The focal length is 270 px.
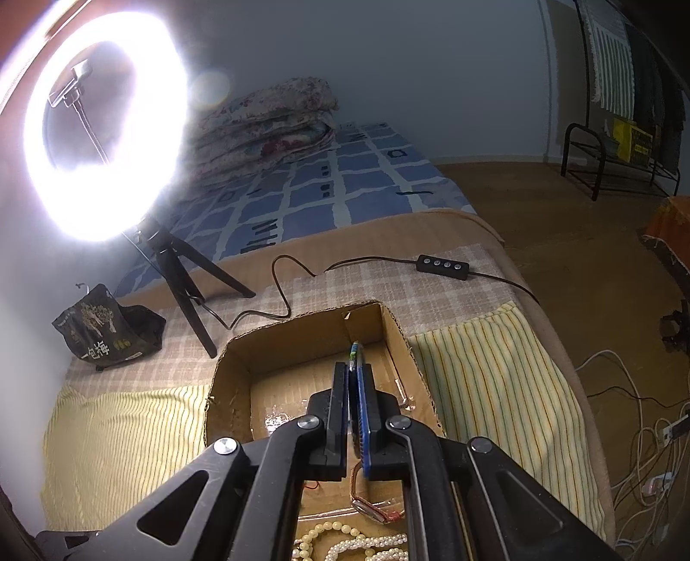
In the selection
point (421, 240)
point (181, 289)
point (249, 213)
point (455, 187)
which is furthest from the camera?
point (249, 213)

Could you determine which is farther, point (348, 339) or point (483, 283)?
point (483, 283)

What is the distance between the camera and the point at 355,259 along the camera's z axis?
38.6 cm

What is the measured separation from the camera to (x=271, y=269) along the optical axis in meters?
0.42

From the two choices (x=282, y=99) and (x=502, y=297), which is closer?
(x=502, y=297)

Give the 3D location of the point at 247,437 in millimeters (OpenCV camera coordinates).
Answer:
(-99, 135, 224)

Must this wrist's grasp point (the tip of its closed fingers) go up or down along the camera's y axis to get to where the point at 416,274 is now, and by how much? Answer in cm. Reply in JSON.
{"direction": "up", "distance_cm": 7.0}

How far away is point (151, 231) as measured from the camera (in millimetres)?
255

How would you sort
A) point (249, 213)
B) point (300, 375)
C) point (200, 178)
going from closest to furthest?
point (300, 375) → point (249, 213) → point (200, 178)

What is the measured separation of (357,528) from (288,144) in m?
1.06

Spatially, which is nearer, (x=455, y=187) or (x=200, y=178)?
(x=455, y=187)

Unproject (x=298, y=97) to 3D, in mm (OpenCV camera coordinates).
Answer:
(-166, -691, 701)

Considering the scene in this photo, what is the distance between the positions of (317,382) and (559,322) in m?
0.72

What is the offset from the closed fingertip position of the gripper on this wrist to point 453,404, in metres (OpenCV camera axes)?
(0.096, 0.058, 0.087)

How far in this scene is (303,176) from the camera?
756 mm

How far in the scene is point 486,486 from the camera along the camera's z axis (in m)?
0.05

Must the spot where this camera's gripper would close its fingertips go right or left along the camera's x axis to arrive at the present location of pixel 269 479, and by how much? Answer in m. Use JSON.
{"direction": "left", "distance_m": 0.020}

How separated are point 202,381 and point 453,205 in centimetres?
52.3

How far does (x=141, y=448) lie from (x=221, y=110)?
40.82 inches

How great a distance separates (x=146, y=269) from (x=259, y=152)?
23.03 inches

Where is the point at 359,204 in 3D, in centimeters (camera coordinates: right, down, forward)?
(2.5, -20.5, 54.3)

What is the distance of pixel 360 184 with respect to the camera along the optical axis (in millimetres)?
618

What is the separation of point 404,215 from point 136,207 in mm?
418

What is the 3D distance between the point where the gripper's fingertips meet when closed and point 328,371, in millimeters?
144

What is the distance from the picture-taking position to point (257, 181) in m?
0.83

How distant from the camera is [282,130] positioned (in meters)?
0.80

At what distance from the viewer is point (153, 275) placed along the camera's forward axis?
1.850 feet
